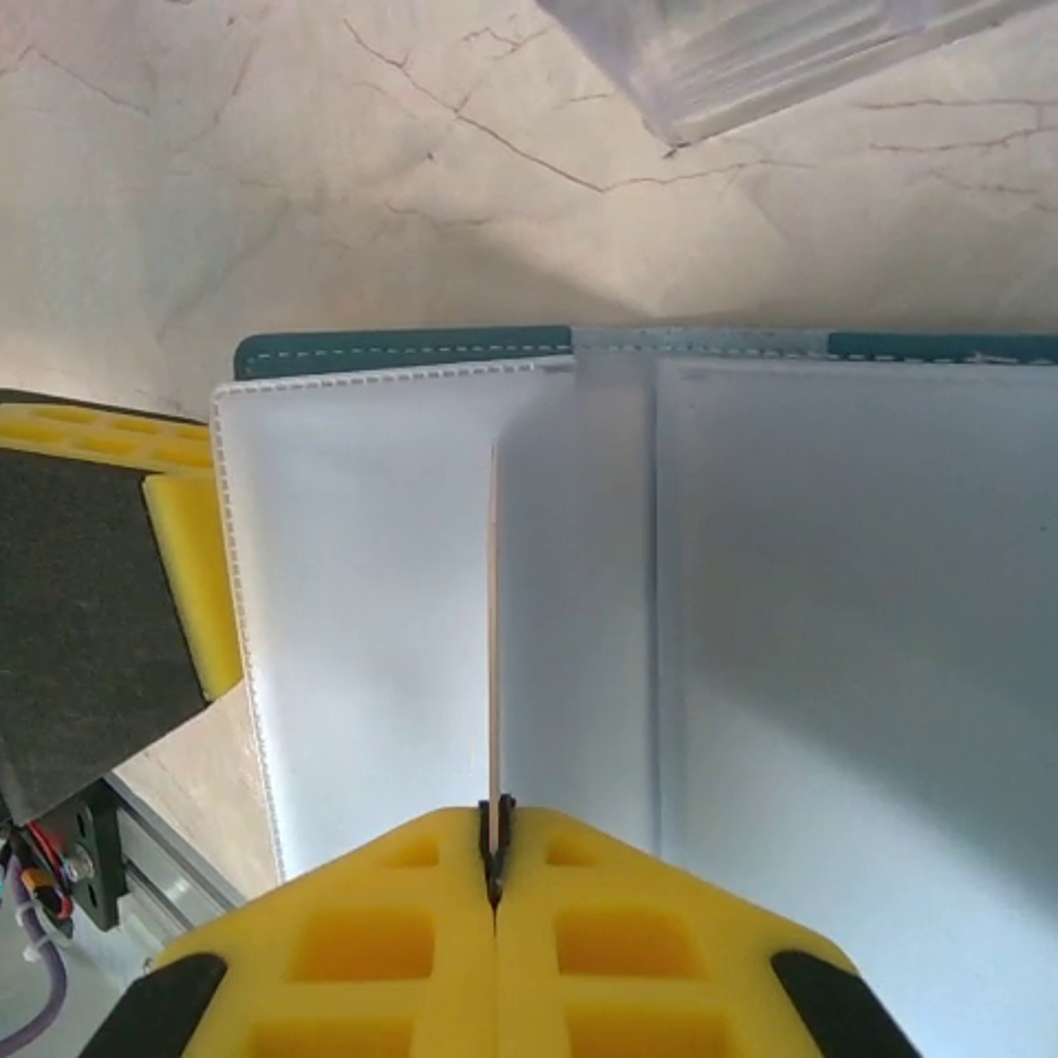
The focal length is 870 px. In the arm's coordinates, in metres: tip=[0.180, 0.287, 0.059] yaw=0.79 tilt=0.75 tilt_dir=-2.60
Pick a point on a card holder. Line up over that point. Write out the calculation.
Card holder: at (889, 706)
Spot straight below the gripper: (695, 711)
Error right in the image: about 0.025 m
Error up in the image: about 0.008 m
Image right, in the arm's axes = (cos(yaw), sin(yaw)) = (cos(0.79), sin(0.79)) = (0.704, 0.710)
Image up, in the arm's axes = (-sin(yaw), cos(yaw)) = (-0.710, 0.704)
Move = error right * image right + error up * image up = 0.025 * (0.704, 0.710) + 0.008 * (-0.710, 0.704) = (0.012, 0.023) m
Goal = tip + move = (0.180, 0.287) + (0.012, 0.023) = (0.192, 0.310) m
Length of the move = sqrt(0.012^2 + 0.023^2) = 0.026 m
Lined up to begin with (within 0.02 m)? 0.026 >= 0.02, so no
